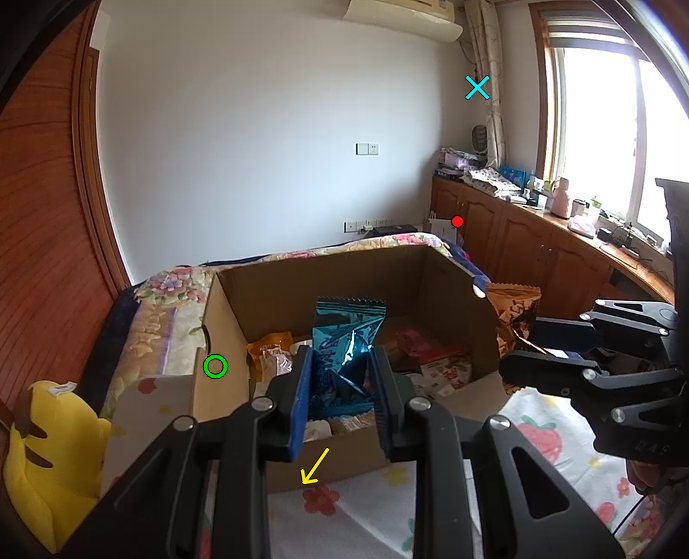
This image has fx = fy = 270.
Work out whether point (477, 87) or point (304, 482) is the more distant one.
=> Probably point (477, 87).
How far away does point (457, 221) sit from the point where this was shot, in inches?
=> Somewhere near 71.5 in.
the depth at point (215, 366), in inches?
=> 8.4 in from the camera.
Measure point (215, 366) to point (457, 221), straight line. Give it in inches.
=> Close to 77.0 in.
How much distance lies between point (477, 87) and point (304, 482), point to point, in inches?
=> It comes to 99.6 in.
